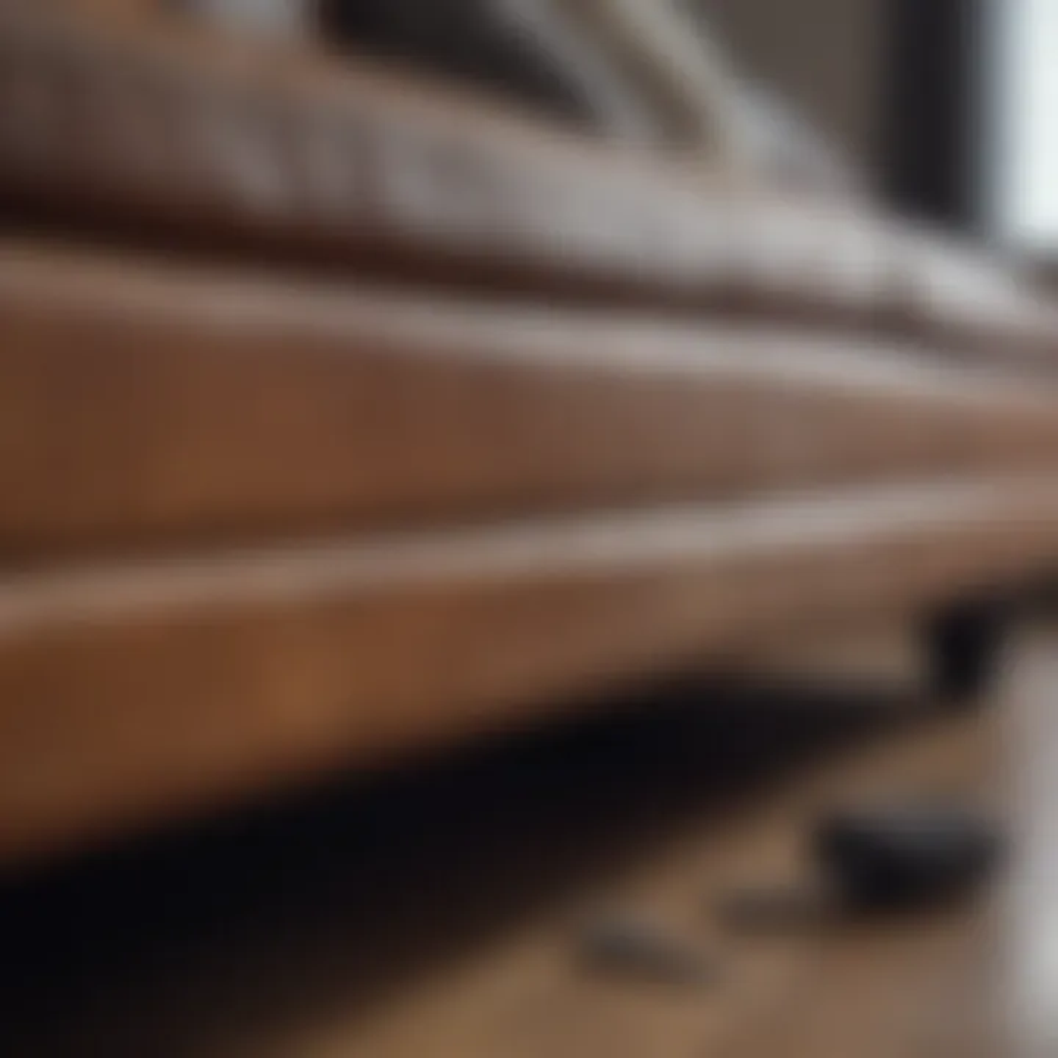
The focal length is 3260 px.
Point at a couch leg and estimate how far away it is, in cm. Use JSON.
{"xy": [966, 651], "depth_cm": 210.5}
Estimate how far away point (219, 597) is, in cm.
119.3
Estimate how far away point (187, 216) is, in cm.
118.9
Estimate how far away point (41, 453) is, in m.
1.132
